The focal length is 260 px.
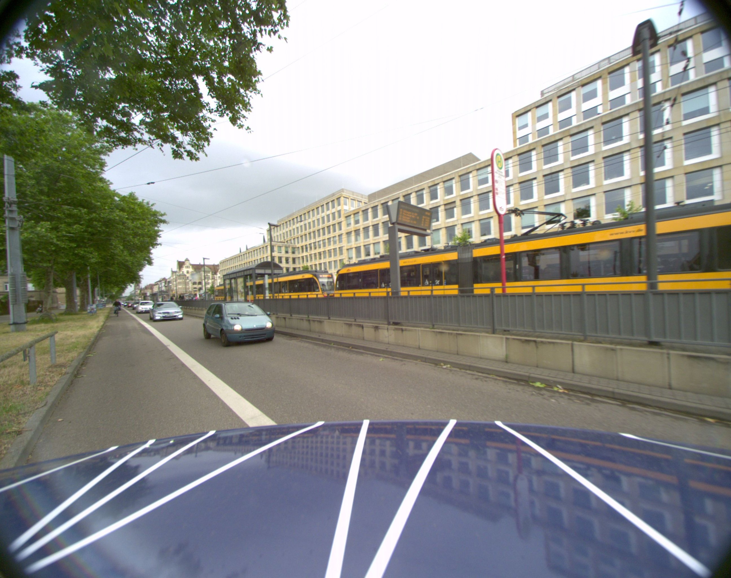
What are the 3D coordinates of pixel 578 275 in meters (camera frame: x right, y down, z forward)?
(10.04, -0.76, 12.20)

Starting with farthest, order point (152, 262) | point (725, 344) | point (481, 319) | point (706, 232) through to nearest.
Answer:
point (152, 262), point (706, 232), point (481, 319), point (725, 344)

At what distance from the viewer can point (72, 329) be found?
1497 cm

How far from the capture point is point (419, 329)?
21.1ft

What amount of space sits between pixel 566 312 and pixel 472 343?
1730 mm

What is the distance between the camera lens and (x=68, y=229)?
17.9 m

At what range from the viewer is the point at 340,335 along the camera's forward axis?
8.52 metres

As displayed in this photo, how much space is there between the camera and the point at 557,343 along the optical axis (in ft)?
14.2

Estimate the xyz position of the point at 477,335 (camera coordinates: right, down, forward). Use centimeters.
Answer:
(231, 90, 536)

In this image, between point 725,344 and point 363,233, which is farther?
point 363,233

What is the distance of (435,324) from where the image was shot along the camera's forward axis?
20.0ft

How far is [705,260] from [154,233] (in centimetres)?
3273

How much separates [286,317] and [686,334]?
39.4 ft

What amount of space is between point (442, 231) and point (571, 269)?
110 ft

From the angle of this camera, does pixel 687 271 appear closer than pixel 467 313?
No

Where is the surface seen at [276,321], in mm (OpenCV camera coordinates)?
(-4255, 1382, 12064)

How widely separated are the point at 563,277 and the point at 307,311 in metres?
10.5

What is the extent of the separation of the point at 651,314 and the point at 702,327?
46 centimetres

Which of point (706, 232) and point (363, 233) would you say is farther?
point (363, 233)

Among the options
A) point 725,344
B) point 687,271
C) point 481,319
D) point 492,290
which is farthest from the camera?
point 492,290

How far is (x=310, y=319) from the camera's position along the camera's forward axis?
10.1 meters

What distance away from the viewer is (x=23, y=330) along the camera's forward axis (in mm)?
13894

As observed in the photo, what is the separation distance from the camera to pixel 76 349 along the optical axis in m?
8.49
